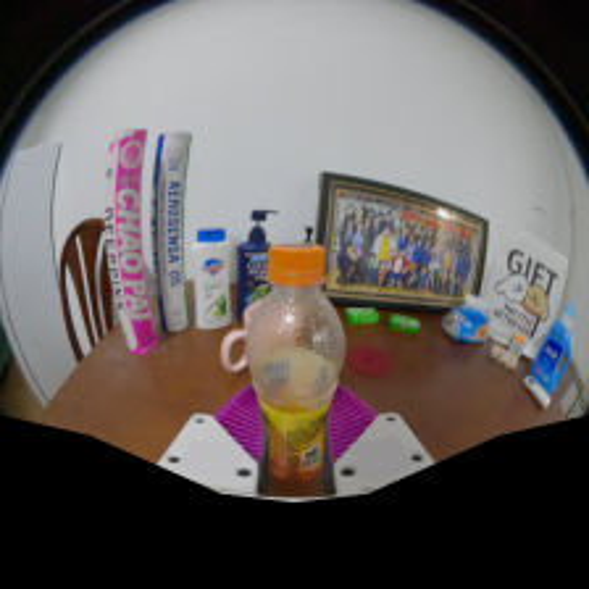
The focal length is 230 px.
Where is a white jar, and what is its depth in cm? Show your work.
Location: (211, 277)
Endpoints: (195, 278), (230, 278)
Span in pixels = 230 - 195 = 35 px
Real span ~ 6.8 cm
Depth = focal length * real span / span in pixels = 230 * 6.8 / 35 = 44.7 cm
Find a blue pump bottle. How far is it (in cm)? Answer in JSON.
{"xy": [259, 251], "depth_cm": 44.1}
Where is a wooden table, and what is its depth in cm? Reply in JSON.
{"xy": [159, 382], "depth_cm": 30.3}
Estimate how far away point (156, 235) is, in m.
0.346
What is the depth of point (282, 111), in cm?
50.8
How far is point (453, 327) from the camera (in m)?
0.507
